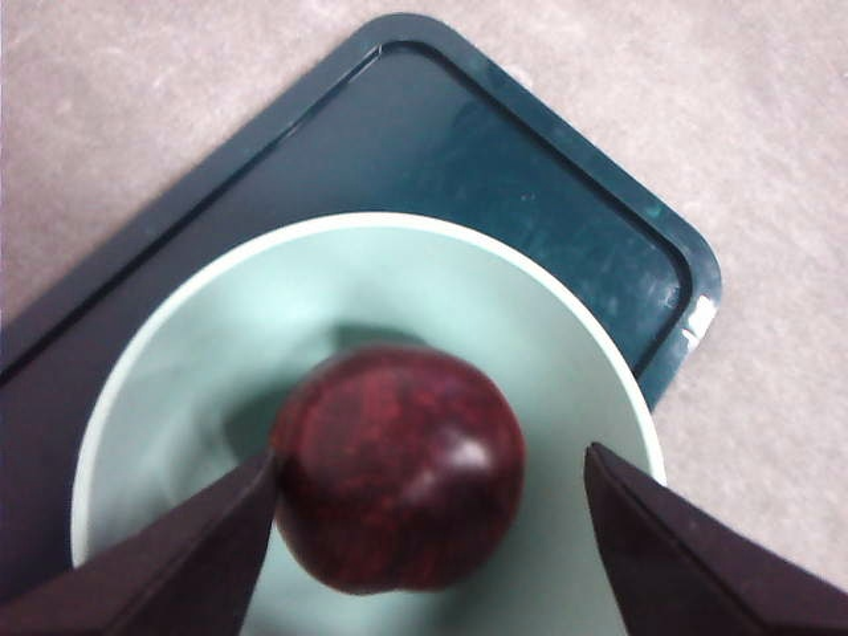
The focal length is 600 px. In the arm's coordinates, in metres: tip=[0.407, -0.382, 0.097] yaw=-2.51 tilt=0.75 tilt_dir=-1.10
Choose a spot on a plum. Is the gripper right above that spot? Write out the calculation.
Plum: at (396, 465)
Going straight down, the gripper lands at: (438, 463)
Offset right in the image: about -0.009 m
Offset up in the image: about -0.001 m
Image right, in the arm's axes = (cos(yaw), sin(yaw)) = (cos(-2.51), sin(-2.51)) = (-0.807, -0.590)
Image up, in the arm's axes = (-sin(yaw), cos(yaw)) = (0.590, -0.807)
Move = offset right * image right + offset up * image up = -0.009 * (-0.807, -0.590) + (-0.001) * (0.590, -0.807) = (0.007, 0.006) m
Goal = tip + move = (0.407, -0.382) + (0.007, 0.006) = (0.414, -0.376) m
Distance to move = sqrt(0.007^2 + 0.006^2) = 0.009 m
Lined up (within 0.02 m)? 0.009 < 0.02, so yes
